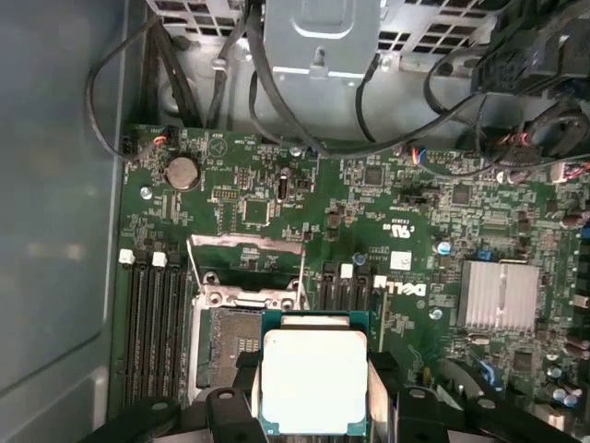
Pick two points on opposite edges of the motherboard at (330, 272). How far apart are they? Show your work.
Physical span ≈ 30.6 cm
Endpoints: (117, 272), (579, 272)
Apparent span = 579 - 117 = 462 px
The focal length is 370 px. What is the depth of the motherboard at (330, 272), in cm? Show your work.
Depth = focal length * physical span / apparent span = 370 * 30.6 / 462 = 24.5 cm
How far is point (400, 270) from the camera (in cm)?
24.0
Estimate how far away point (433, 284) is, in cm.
24.0
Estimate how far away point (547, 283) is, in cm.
24.0
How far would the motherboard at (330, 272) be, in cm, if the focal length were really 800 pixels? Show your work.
Depth = focal length * physical span / apparent span = 800 * 30.6 / 462 = 53.0 cm
